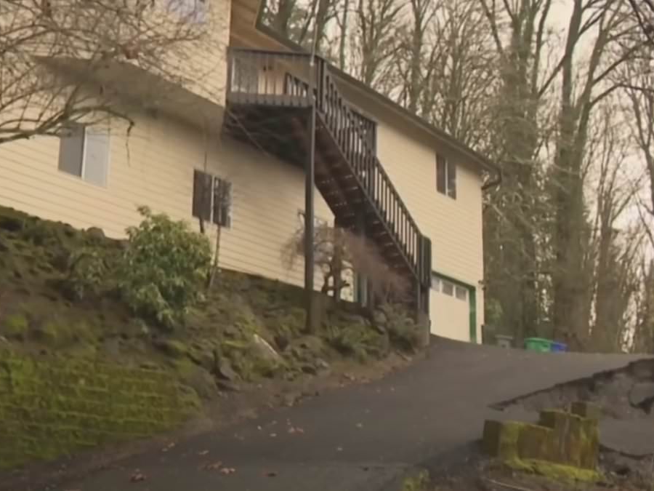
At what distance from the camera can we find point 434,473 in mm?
9429

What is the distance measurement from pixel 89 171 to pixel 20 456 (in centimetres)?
691

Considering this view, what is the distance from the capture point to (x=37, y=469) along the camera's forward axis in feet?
32.4

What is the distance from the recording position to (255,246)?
18.7 m

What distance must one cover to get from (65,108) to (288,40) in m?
10.7

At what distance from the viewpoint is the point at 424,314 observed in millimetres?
18528

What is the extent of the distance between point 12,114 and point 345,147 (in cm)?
677

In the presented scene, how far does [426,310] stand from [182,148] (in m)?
5.47

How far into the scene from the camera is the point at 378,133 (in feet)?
71.5

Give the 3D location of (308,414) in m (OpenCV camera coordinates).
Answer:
(-0.23, 2.11, 12.47)

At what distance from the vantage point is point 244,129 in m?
16.7

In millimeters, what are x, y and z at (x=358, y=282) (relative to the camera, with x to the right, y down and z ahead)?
(592, 695, 18676)

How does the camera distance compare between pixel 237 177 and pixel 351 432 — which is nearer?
pixel 351 432

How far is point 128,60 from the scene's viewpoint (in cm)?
1050

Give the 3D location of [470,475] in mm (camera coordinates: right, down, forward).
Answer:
(1355, 2168, 9415)

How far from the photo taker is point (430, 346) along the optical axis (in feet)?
60.8

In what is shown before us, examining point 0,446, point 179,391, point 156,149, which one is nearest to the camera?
point 0,446

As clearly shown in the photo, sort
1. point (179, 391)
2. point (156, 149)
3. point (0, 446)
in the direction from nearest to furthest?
point (0, 446) → point (179, 391) → point (156, 149)

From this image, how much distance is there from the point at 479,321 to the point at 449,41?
33.5 feet

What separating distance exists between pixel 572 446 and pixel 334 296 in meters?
7.83

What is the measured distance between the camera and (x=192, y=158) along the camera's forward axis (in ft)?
58.2

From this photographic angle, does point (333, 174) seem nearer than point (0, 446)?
No

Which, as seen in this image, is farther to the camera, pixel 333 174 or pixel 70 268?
pixel 333 174
